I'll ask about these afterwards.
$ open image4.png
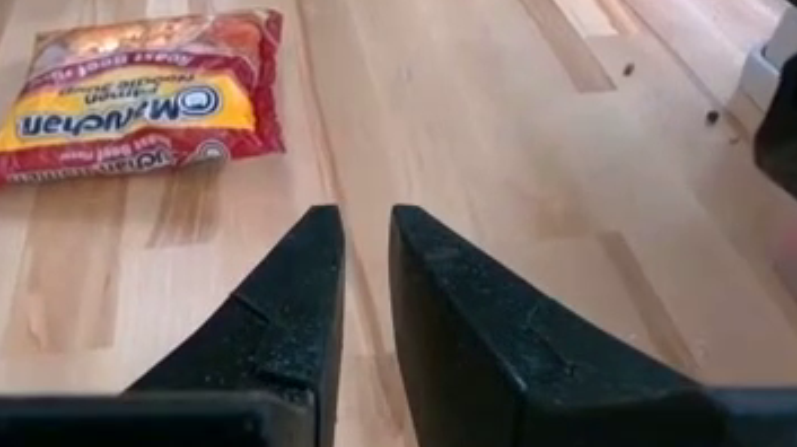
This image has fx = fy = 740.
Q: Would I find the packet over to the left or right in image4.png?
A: left
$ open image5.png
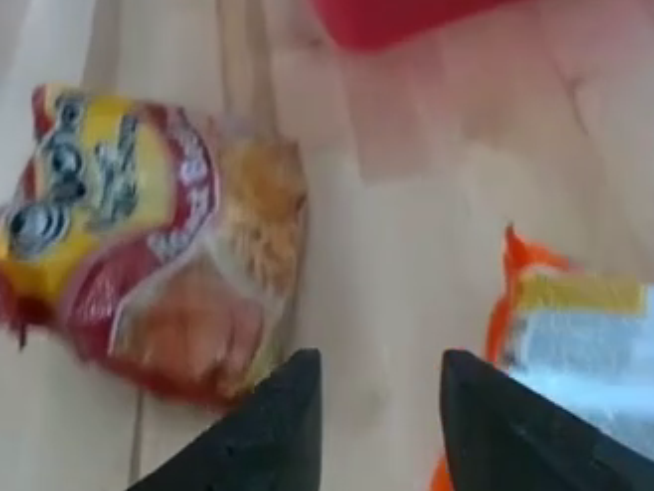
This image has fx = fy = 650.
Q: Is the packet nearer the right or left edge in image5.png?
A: left
